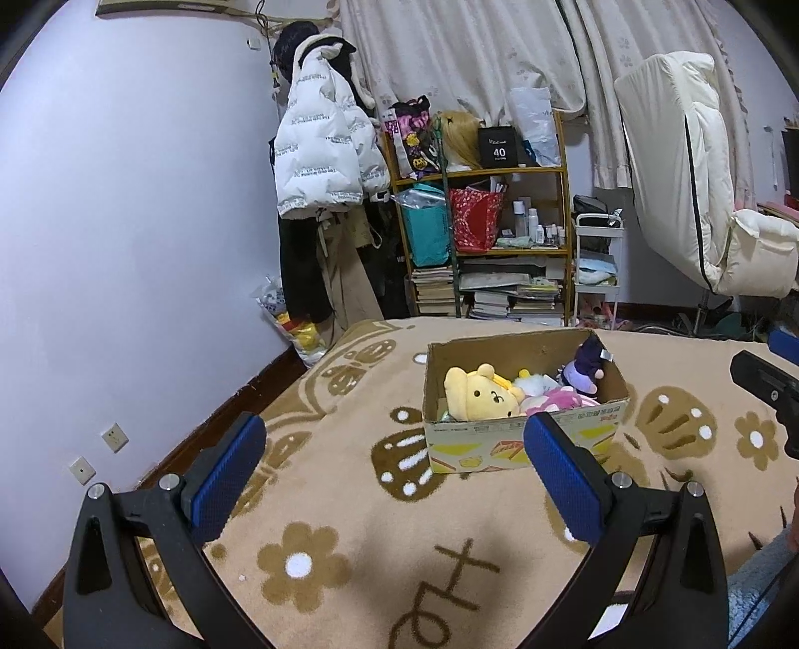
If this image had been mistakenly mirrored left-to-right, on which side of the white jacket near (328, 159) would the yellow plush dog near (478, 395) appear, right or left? Left
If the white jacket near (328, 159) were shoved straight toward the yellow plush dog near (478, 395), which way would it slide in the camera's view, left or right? Right
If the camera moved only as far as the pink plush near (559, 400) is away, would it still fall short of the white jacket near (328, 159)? Yes
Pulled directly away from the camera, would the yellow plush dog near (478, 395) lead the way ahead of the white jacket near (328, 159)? No
